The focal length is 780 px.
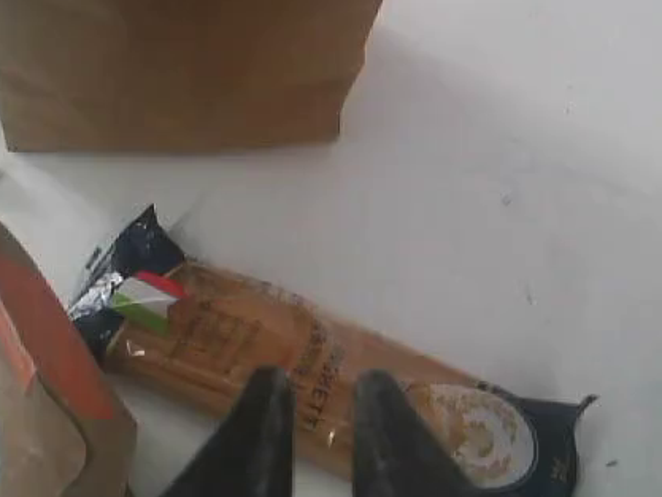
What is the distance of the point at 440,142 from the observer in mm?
538

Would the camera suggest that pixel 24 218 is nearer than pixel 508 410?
No

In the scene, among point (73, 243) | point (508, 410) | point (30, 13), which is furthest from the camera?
point (73, 243)

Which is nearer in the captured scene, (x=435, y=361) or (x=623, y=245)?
(x=435, y=361)

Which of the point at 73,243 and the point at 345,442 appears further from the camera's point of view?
the point at 73,243

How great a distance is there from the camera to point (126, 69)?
0.40 m

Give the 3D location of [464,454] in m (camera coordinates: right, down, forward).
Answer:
(0.066, 0.101, 0.395)

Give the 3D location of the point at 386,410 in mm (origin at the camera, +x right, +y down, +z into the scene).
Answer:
(7, 21, 103)

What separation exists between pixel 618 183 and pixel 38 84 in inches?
14.84

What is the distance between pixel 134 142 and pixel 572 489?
31.0 cm

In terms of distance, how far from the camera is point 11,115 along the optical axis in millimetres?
444

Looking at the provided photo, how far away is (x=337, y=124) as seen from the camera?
49.6 centimetres

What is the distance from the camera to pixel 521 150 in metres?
0.54

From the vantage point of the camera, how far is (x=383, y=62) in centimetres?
56.6

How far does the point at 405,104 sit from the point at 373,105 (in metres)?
0.02

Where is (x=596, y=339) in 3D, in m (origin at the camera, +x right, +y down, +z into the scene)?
(0.159, 0.054, 0.481)

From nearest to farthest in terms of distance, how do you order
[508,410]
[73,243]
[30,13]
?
1. [30,13]
2. [508,410]
3. [73,243]

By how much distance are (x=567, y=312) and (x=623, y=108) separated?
0.587 feet

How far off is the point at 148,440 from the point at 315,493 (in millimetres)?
91

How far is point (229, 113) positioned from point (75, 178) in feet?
0.36

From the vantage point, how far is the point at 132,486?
0.40 metres

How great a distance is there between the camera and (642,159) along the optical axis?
0.55 m

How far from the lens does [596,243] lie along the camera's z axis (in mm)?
515
